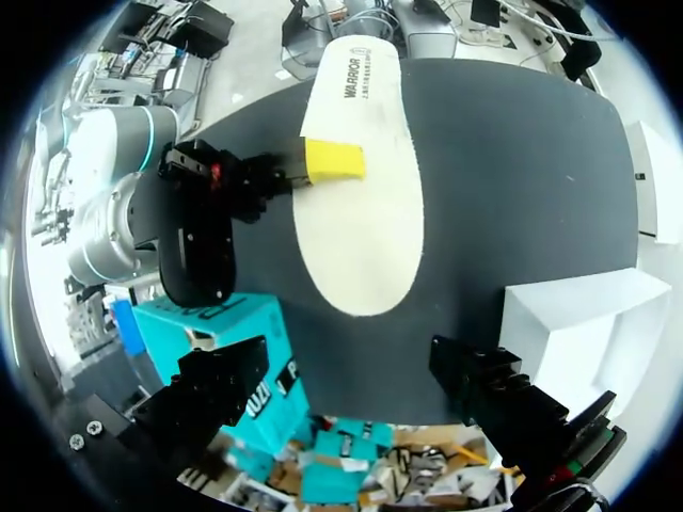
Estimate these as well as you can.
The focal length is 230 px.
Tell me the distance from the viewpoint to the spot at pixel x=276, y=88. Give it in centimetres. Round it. approx. 102 cm
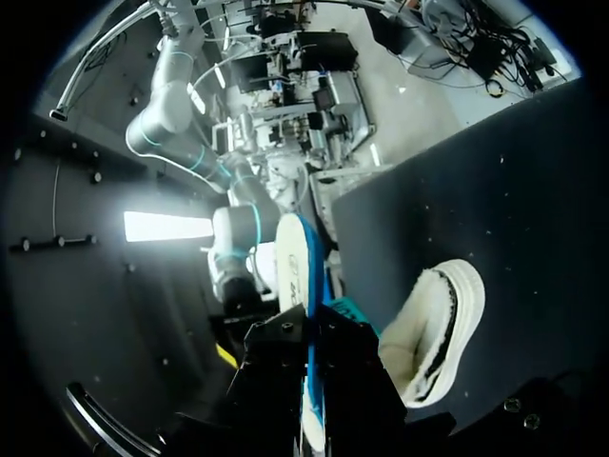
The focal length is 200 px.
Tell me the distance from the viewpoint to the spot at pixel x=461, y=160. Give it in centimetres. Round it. approx. 15 cm
